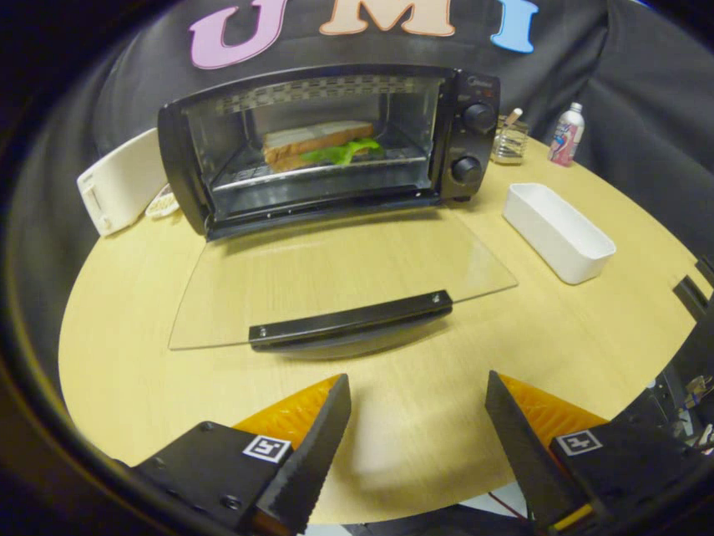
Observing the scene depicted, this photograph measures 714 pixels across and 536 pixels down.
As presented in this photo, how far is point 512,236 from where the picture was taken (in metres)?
0.29

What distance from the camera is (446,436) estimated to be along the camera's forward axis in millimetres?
146

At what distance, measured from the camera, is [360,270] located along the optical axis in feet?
0.87

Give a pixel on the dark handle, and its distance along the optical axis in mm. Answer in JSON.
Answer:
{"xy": [351, 319], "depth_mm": 174}

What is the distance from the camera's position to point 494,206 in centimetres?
33.8

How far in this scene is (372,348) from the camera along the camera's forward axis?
0.20m

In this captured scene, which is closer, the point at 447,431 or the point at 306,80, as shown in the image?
the point at 447,431

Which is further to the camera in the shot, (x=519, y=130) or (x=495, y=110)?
(x=519, y=130)

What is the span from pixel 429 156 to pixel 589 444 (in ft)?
1.02

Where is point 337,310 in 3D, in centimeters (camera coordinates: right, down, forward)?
(-1.7, 4.2, 23.3)

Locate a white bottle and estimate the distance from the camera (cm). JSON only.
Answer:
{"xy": [567, 134], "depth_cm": 40.8}

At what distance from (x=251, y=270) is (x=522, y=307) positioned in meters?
0.27

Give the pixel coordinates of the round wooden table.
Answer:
(129,378)

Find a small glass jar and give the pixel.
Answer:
(510, 140)

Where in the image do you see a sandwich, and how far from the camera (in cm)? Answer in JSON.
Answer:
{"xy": [321, 144], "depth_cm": 25.6}

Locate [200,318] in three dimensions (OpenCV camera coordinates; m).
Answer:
(-0.159, 0.054, 0.237)

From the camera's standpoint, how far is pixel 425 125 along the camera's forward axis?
10.19 inches

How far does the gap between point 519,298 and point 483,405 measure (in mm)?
125

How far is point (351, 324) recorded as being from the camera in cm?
17.3

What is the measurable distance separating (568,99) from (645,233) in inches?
29.02

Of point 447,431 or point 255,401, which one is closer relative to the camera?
point 447,431

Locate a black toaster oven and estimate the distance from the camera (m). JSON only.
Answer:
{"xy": [463, 140], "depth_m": 0.245}

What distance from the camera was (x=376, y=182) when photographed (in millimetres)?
300
